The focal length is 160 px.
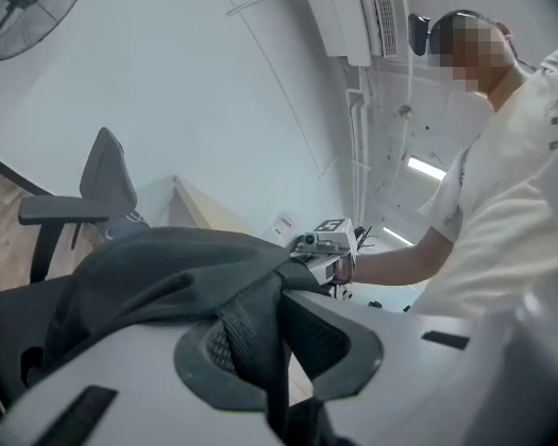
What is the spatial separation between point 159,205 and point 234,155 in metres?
0.86

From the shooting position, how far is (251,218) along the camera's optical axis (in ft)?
7.04

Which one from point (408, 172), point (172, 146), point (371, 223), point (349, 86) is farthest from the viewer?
point (371, 223)

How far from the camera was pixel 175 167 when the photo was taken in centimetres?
114.5

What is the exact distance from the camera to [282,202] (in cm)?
243.1

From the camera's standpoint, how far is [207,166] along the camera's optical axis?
1.35 metres

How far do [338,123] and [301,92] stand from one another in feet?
3.65

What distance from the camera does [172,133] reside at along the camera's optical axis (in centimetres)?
98.3

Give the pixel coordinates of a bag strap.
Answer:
(243,323)

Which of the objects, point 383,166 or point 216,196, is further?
point 383,166

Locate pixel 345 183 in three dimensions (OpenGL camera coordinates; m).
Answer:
(1.718, 0.998, -3.860)

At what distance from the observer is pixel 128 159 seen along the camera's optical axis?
0.85m

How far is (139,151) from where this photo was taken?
88.0 cm

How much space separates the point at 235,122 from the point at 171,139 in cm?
60.0

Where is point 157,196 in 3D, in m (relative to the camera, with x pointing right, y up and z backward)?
(-1.047, 0.211, -1.160)

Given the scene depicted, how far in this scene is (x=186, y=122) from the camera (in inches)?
39.74

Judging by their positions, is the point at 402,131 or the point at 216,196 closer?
the point at 216,196

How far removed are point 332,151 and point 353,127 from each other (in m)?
0.71
